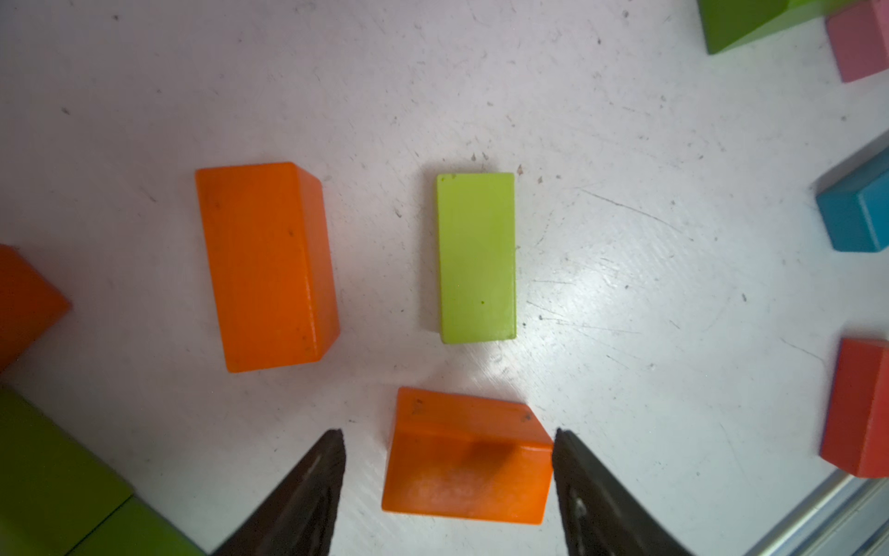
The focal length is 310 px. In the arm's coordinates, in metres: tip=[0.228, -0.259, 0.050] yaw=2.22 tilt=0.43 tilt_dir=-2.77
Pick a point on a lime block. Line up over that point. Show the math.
Lime block: at (476, 256)
Spot straight below the gripper: (440, 421)
Error right in the picture ~ 0.015 m
Error up in the picture ~ 0.055 m
Picture right, in the arm's axes = (cos(yaw), sin(yaw)) = (cos(2.22), sin(2.22)) = (-0.605, 0.797)
Picture up, in the arm's axes = (-sin(yaw), cos(yaw)) = (-0.797, -0.605)
Move = error right * picture right + error up * picture up = 0.015 * (-0.605, 0.797) + 0.055 * (-0.797, -0.605) = (-0.053, -0.021) m
New position = tip + move = (0.228, -0.259) + (-0.053, -0.021) = (0.175, -0.280) m
Length of the move = sqrt((-0.053)**2 + (-0.021)**2) = 0.057 m
Lined up before moving (within 0.02 m)? 0.057 >= 0.02, so no
